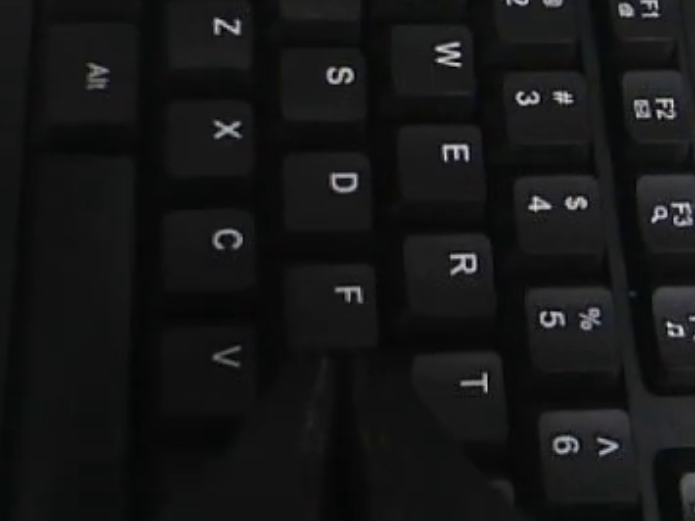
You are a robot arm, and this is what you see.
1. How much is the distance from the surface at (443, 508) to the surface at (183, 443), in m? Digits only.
0.073
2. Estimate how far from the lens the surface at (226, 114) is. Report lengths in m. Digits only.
0.157
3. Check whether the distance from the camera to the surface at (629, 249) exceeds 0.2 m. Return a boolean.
false
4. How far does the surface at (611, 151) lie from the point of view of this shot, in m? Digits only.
0.164
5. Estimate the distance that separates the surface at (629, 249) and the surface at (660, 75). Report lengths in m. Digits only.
0.032
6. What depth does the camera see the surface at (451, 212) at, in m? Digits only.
0.158
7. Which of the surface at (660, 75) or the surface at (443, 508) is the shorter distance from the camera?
surface at (443, 508)
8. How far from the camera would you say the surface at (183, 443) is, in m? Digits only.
0.146
